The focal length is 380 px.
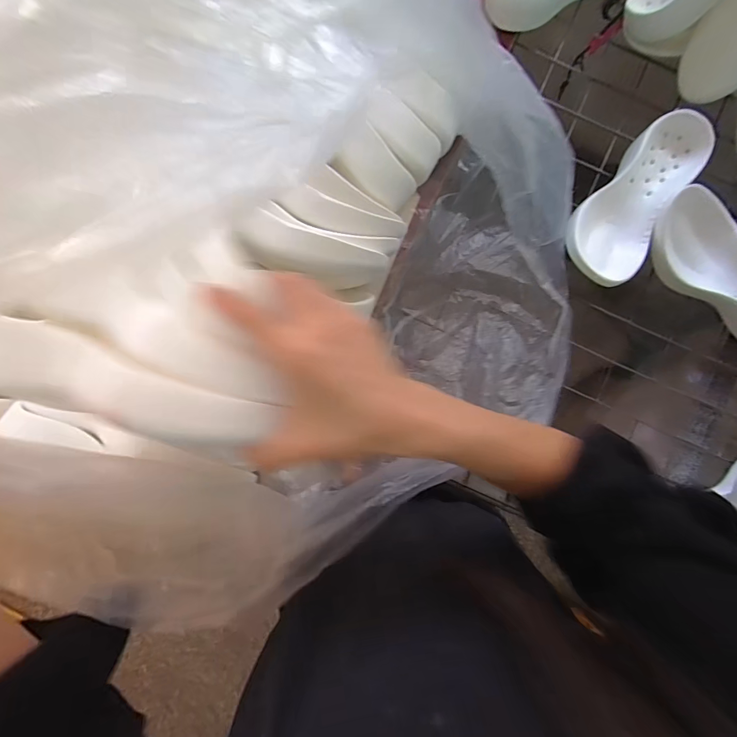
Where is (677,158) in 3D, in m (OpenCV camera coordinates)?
(0.450, -0.305, 0.546)

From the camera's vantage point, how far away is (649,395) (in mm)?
668

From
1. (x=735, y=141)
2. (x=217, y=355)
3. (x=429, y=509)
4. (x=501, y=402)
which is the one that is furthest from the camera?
(x=735, y=141)

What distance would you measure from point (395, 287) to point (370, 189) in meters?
0.136

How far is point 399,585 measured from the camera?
29.0 centimetres

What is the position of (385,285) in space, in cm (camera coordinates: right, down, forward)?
(2.4, -12.0, 53.9)

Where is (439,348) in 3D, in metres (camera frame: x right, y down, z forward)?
(0.104, -0.030, 0.548)

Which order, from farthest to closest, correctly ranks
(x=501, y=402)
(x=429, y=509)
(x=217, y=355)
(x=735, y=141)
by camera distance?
1. (x=735, y=141)
2. (x=501, y=402)
3. (x=429, y=509)
4. (x=217, y=355)

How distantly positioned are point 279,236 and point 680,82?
2.203 feet

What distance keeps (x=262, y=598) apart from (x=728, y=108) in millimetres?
928

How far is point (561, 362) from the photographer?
1.735ft

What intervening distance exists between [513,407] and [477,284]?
188 mm

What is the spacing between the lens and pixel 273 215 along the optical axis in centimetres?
38.7

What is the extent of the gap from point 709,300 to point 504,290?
27.9 centimetres

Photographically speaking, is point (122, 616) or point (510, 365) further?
point (510, 365)

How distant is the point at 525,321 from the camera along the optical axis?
1.838ft

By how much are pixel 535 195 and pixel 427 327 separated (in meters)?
0.216

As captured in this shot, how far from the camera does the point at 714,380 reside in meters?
0.560

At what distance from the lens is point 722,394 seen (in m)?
0.562

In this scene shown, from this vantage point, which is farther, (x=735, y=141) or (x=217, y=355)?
(x=735, y=141)

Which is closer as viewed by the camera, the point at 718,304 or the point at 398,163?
the point at 398,163

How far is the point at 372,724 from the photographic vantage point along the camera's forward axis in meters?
0.195

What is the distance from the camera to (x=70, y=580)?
0.226 m
